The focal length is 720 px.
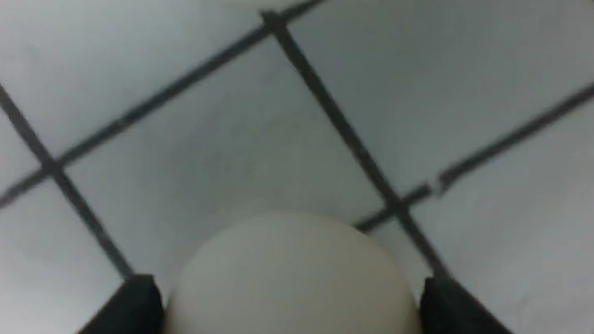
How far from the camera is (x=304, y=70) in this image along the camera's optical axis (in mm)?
121

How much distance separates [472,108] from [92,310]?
0.241 feet

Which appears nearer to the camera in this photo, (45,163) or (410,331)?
(410,331)

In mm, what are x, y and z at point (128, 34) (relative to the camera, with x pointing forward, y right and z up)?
(119, -28, 22)

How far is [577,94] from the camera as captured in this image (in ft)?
0.402

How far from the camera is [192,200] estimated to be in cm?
12.4

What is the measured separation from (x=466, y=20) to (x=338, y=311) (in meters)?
0.056

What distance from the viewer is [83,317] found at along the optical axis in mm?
125

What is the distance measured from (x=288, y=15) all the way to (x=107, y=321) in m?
0.057

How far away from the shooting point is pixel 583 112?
123 millimetres

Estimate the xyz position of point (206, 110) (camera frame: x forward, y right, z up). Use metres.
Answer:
(0.122, -0.015, 0.010)

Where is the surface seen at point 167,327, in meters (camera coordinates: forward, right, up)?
(0.102, -0.018, -0.023)

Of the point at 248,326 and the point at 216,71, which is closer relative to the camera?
the point at 248,326

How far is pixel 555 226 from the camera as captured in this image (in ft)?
0.412

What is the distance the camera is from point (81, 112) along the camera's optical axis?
0.396ft

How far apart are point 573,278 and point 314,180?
0.155 ft

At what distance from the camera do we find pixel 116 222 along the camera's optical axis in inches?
4.90

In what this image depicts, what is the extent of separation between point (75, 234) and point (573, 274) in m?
0.085

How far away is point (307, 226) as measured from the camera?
101 millimetres

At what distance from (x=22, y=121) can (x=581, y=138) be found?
0.094 m
